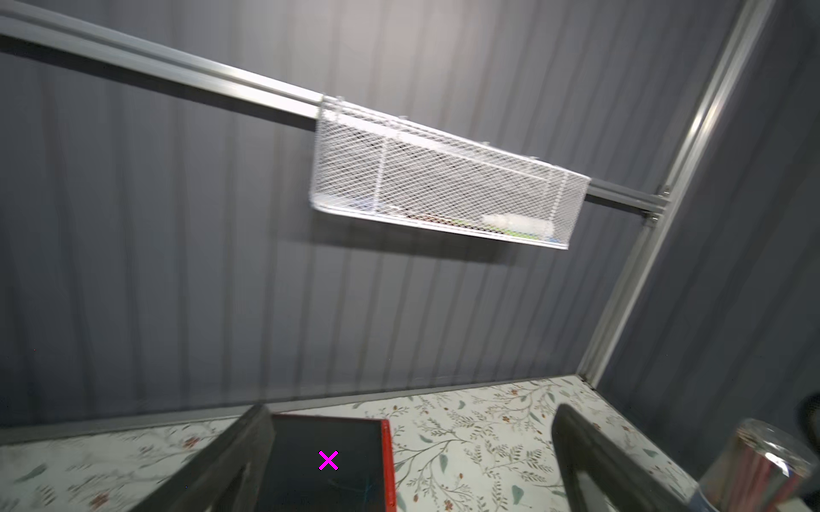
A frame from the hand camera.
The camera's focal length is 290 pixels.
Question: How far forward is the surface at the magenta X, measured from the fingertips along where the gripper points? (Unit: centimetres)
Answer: 18.7 cm.

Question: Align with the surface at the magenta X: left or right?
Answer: Left.

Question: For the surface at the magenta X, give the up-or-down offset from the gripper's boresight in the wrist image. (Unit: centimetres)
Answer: Down by 35.5 cm.

